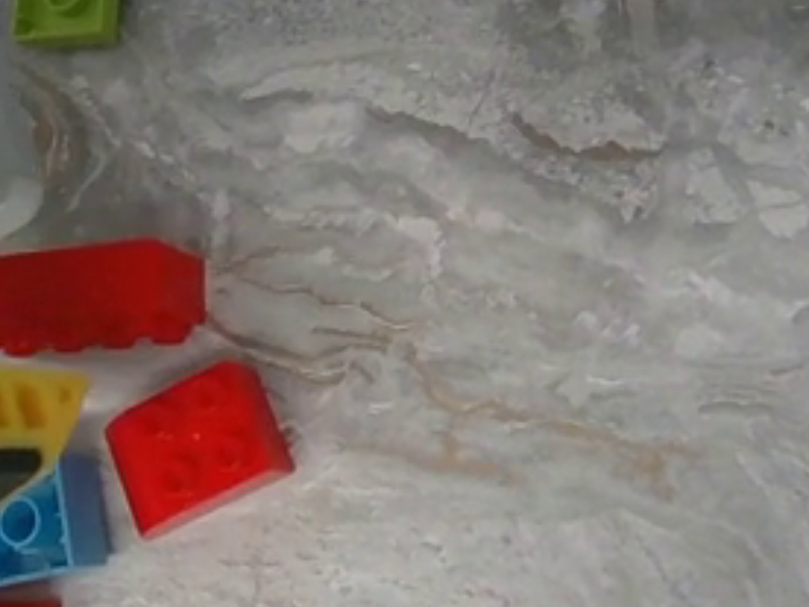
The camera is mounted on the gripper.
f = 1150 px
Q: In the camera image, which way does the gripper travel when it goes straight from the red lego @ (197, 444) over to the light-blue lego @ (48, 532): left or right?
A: Left.
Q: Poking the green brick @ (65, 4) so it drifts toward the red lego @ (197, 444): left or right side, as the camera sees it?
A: Left.
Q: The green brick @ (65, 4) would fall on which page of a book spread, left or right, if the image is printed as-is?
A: Left.
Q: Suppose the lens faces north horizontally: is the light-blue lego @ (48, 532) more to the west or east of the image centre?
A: West.
